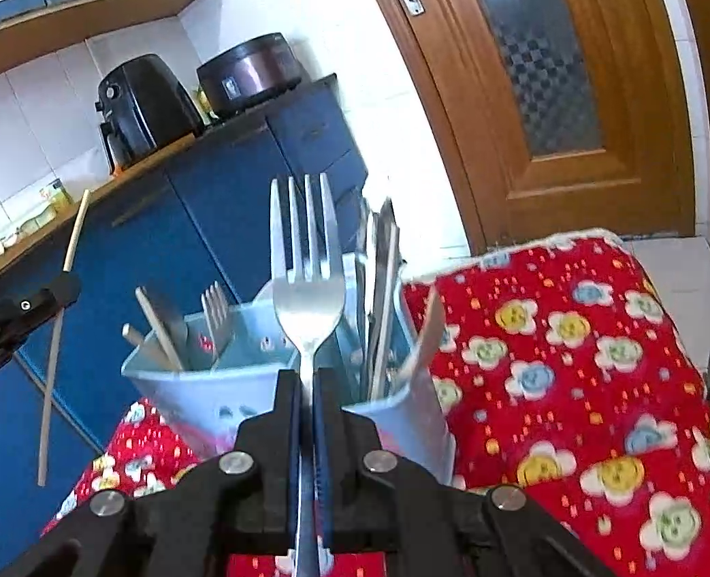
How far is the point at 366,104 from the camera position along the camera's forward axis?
4.396 ft

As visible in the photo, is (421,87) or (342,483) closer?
(342,483)

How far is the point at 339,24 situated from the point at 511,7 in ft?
1.855

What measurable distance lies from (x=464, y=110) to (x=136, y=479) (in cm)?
128.6

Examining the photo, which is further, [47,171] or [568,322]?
[47,171]

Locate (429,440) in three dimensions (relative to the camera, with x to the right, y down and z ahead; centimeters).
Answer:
(4.4, 8.6, 22.5)

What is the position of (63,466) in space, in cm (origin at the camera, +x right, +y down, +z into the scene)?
(-50.9, 32.9, 56.5)

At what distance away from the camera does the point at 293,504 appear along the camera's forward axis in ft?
0.234

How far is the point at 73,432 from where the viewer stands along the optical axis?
59.3 cm

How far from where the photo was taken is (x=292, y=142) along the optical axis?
3.733 feet

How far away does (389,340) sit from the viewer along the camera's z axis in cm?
22.9

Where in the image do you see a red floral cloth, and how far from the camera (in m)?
[574,382], 0.273 m

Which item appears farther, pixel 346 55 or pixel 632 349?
pixel 346 55

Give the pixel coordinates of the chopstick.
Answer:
(49, 389)

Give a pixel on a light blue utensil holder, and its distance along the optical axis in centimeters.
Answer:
(179,402), 23.6 centimeters

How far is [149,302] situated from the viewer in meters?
0.284

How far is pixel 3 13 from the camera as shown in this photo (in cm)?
55.4

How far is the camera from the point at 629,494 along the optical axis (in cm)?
17.5

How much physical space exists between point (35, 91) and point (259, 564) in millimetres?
1363

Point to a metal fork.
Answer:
(308, 273)

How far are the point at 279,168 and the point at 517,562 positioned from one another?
112.4 cm
